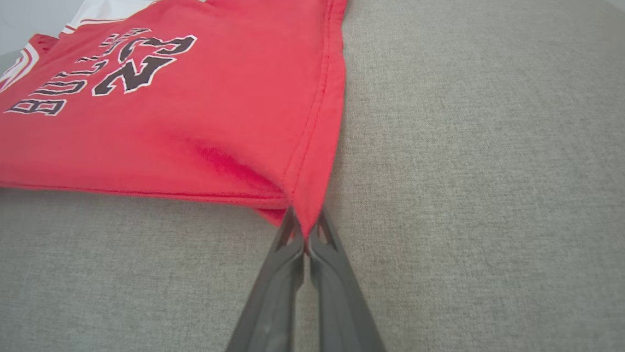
(1) camera to the garment at (185, 128) distance pls
Use inches.
Solution: ~6.8 in
(2) Assess if the spot at (465, 254) is at a larger distance from the camera than the spot at (332, 62).
Solution: no
(3) Find the distance between the spot at (119, 110) and the camera. Use inches.
Solution: ~8.0 in
